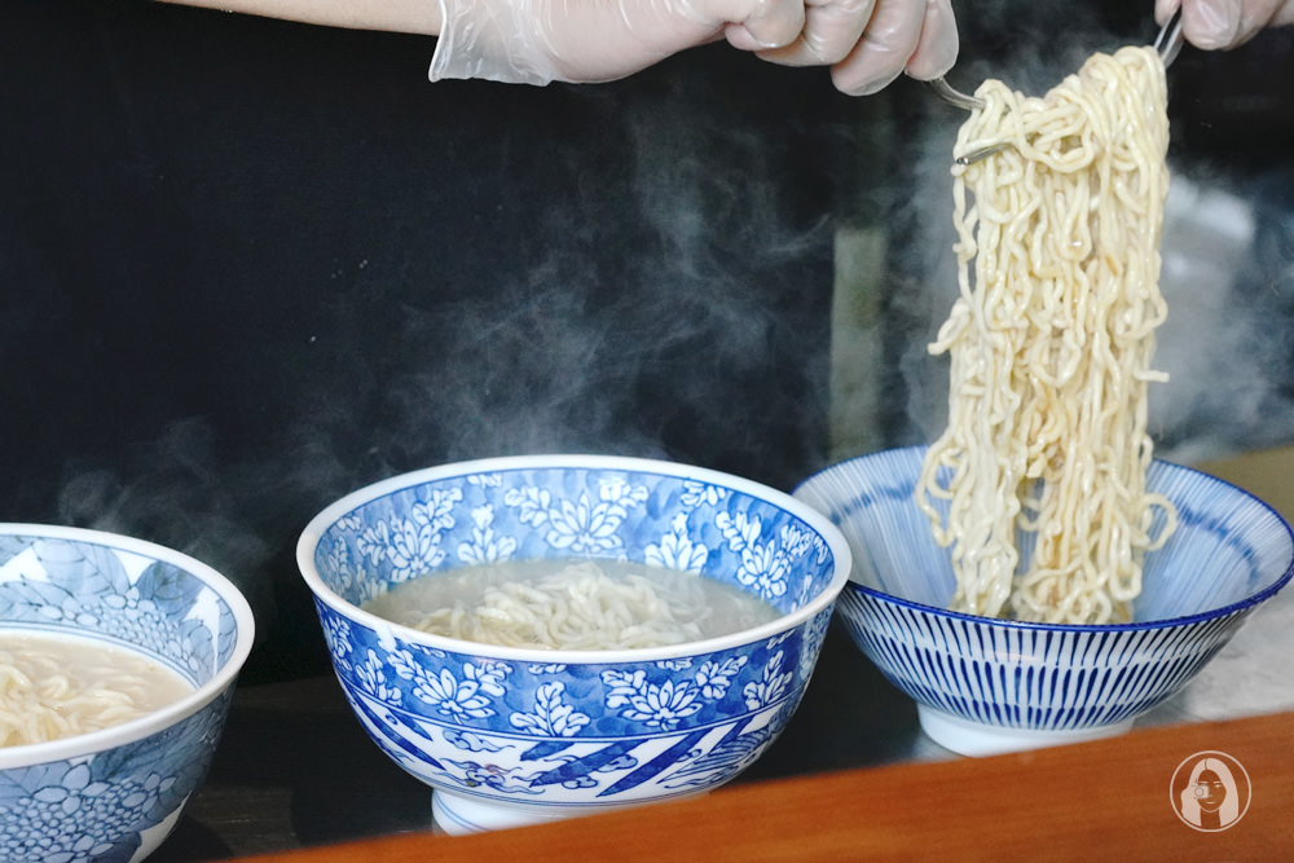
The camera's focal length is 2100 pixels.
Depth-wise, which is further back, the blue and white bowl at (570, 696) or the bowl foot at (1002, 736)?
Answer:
the bowl foot
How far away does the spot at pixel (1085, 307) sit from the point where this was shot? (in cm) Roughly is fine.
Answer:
80cm
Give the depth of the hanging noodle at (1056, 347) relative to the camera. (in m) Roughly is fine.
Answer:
0.81m
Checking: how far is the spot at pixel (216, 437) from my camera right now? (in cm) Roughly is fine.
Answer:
83cm
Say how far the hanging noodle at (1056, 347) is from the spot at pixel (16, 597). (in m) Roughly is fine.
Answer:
0.41m
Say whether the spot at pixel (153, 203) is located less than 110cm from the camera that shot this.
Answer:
yes
